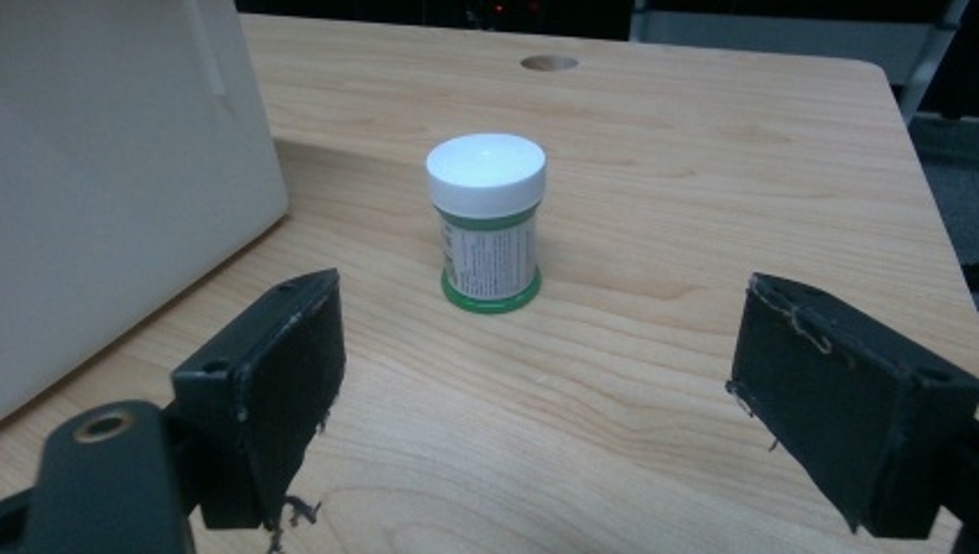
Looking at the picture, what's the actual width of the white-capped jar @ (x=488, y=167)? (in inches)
It measures about 1.2in.

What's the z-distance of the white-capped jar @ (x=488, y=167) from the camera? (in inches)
I'd say 6.4in.

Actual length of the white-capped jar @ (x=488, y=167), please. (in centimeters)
It measures roughly 6.4cm.

